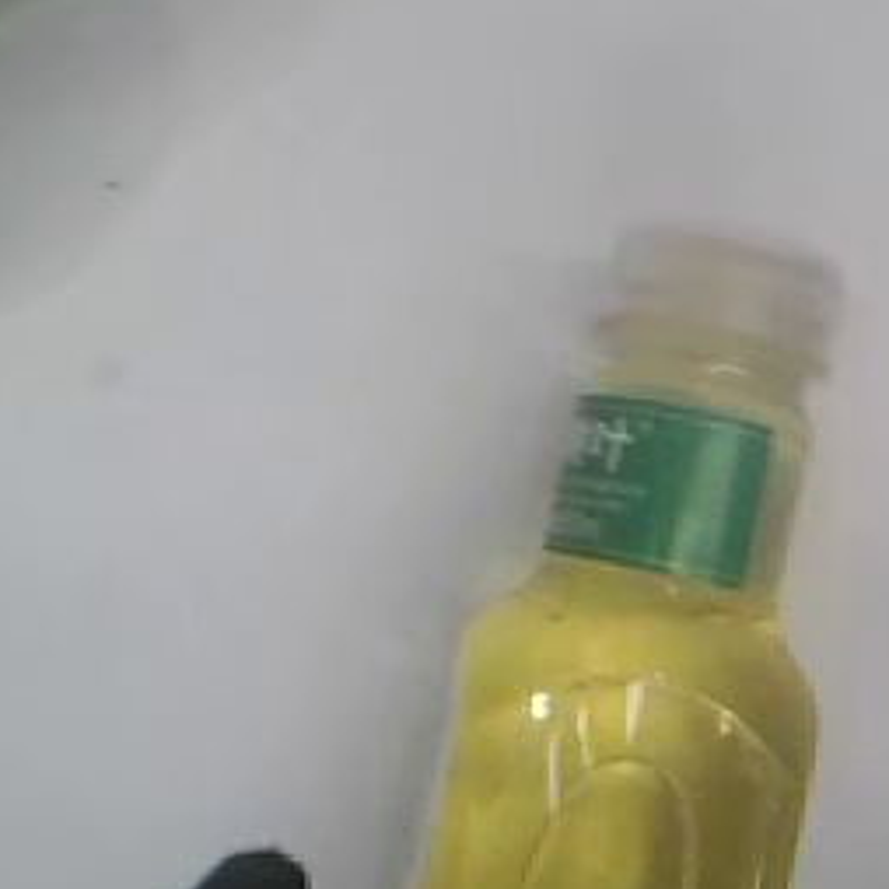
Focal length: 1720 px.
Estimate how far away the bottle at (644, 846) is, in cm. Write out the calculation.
Real span ≈ 5.8 cm
Edges: (434, 808), (791, 874)
Apparent span = √((791 - 434)² + (874 - 808)²) = 363 px
Distance from the camera = focal length · real span / apparent span = 1720 · 5.8 / 363 = 27.5 cm
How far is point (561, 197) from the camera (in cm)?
32.6
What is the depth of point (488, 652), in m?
0.279
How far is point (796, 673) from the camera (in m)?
0.283
